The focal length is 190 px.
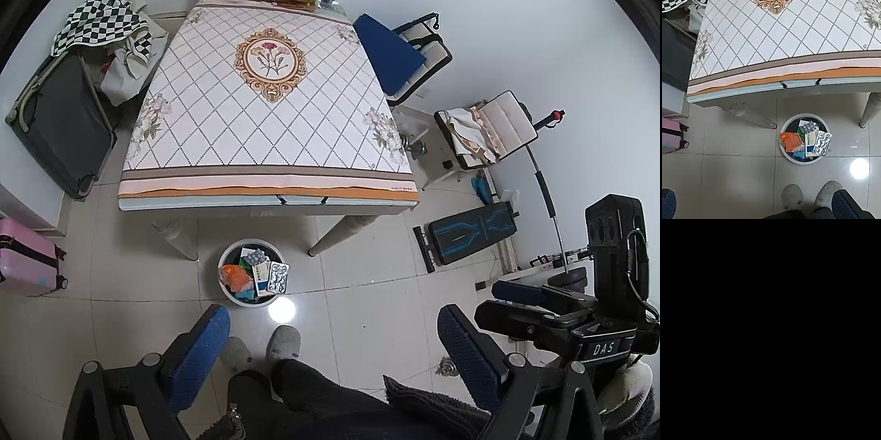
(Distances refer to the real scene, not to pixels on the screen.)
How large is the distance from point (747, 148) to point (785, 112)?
0.35 metres

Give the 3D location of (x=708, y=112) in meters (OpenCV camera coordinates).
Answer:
(-0.499, 0.018, 1.437)

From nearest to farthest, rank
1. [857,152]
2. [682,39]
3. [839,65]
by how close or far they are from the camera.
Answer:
[839,65], [857,152], [682,39]

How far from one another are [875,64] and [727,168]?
1139 millimetres

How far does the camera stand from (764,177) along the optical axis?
113.3 centimetres

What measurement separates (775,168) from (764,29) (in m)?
0.85

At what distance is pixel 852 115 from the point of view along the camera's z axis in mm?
1073

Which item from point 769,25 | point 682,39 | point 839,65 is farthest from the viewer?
point 682,39

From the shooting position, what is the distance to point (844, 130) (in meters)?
1.07

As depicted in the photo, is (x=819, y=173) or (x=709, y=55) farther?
(x=819, y=173)

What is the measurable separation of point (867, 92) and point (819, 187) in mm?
656

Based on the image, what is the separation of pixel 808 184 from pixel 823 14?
91.1 cm

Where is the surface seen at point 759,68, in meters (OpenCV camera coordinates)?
(-0.033, -0.114, 0.511)

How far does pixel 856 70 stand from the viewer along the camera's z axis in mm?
417

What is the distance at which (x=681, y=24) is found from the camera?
3.996 ft

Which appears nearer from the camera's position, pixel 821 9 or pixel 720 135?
pixel 821 9

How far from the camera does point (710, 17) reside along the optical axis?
67.5cm

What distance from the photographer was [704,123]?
55.84 inches

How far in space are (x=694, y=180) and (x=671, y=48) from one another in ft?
3.39

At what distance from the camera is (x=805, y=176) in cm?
106.0

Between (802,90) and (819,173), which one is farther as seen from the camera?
(819,173)

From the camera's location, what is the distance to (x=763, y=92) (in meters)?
0.52

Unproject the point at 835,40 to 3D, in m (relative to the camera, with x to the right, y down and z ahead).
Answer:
(0.171, -0.187, 0.454)
